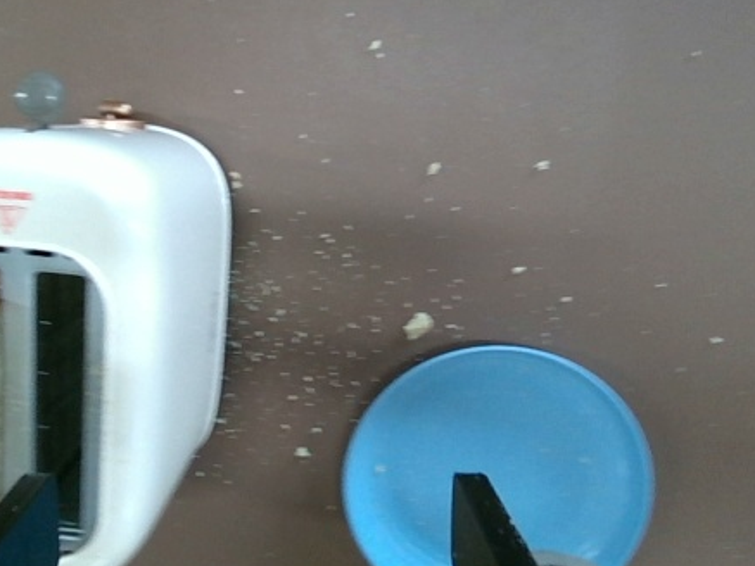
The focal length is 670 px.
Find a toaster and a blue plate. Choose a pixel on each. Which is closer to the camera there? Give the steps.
Toaster: at (95, 220), depth ≈ 28.9 cm
Blue plate: at (510, 413), depth ≈ 44.4 cm
Comparison: 28.9 < 44.4
Closer: toaster
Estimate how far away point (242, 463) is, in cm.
47.6
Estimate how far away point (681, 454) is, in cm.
44.7
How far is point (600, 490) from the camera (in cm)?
44.7
